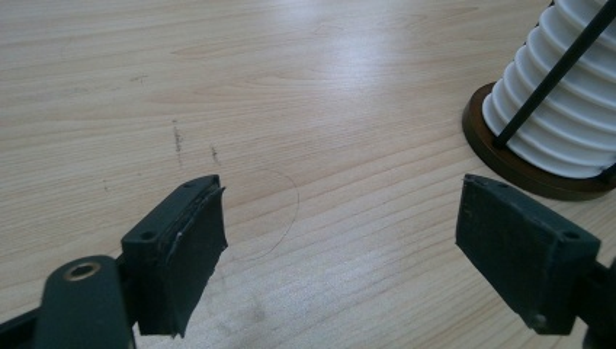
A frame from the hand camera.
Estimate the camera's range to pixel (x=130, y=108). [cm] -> 21.8 cm.
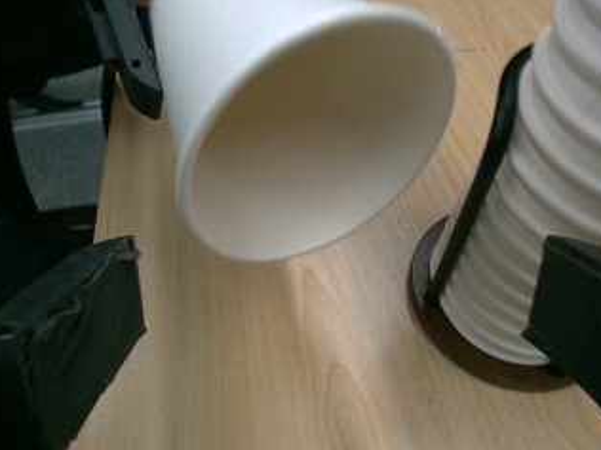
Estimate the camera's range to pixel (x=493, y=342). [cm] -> 19.0 cm.
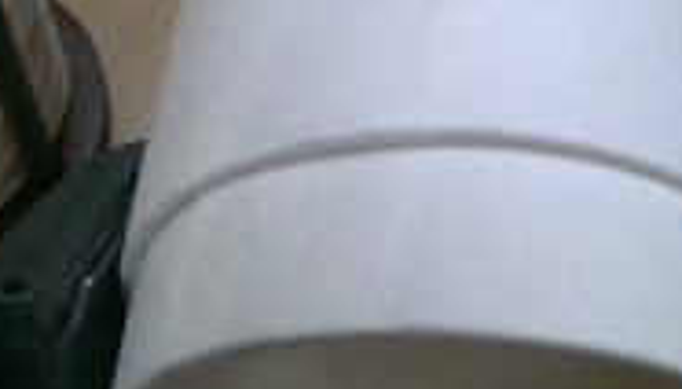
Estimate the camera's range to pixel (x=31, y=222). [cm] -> 8.0 cm.
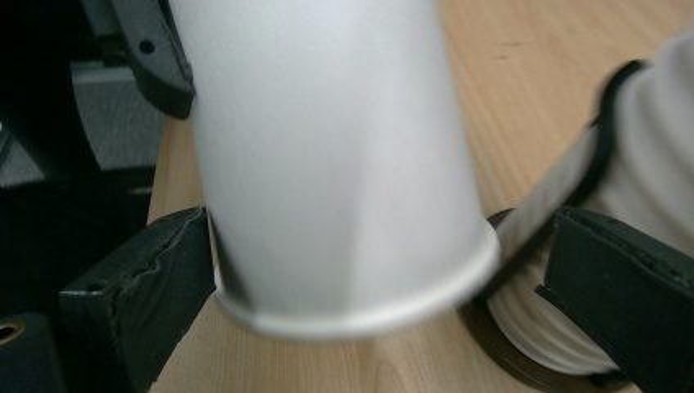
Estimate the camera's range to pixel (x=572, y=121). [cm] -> 28.8 cm.
